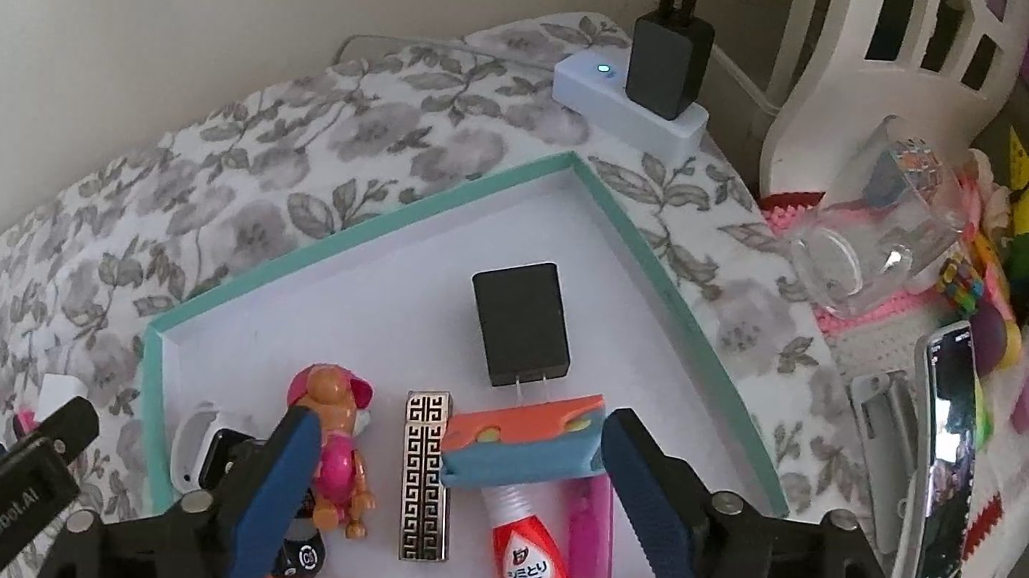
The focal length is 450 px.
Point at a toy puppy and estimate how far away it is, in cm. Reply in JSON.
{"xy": [337, 447], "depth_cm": 17.8}
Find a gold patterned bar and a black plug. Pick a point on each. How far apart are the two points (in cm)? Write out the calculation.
Gold patterned bar: pixel (427, 475), depth ≈ 18.6 cm
Black plug: pixel (522, 323), depth ≈ 20.3 cm
Offset in the image plane ≈ 7.9 cm
Depth offset = 20.3 - 18.6 = 1.7 cm
Total distance = √(offset in the image plane² + depth offset²) = √(7.9² + 1.7²) = 8.1 cm
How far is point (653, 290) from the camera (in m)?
0.218
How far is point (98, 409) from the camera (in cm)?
24.7
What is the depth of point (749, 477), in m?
0.165
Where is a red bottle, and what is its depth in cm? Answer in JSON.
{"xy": [530, 563], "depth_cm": 15.7}
